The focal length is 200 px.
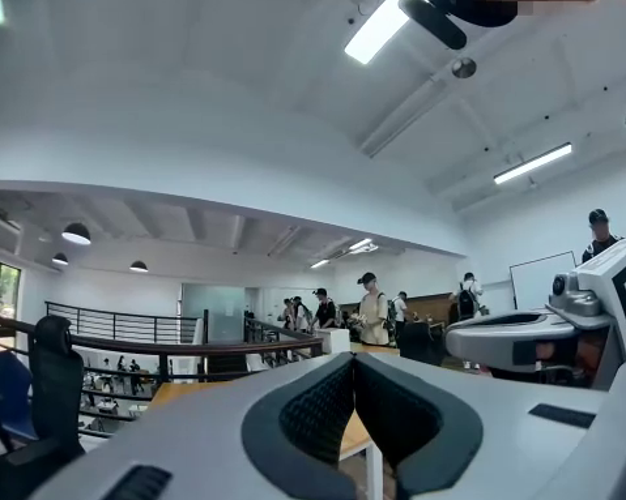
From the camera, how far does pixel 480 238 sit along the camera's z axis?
3206mm

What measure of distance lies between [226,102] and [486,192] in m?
4.467

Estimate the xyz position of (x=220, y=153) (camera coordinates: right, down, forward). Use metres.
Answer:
(-0.898, -0.908, 1.748)

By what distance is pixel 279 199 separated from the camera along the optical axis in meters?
1.878

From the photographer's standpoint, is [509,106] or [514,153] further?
[514,153]

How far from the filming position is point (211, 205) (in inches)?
65.44

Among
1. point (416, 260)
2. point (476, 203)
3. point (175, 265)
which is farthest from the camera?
point (175, 265)

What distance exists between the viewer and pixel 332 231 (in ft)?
7.329

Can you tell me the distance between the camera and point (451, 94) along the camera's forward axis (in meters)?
1.604

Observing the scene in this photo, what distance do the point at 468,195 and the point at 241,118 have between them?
13.493 ft

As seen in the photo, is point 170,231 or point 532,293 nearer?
point 532,293

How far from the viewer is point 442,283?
3.919m

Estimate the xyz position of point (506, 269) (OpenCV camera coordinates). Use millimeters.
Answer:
(3615, 353, 2654)

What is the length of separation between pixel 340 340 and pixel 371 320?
23.10 inches

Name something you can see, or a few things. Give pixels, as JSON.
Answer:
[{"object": "railing", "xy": [166, 346]}]

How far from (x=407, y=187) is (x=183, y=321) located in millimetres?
7078

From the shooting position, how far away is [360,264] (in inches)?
239.95

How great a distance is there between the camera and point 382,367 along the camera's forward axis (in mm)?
83
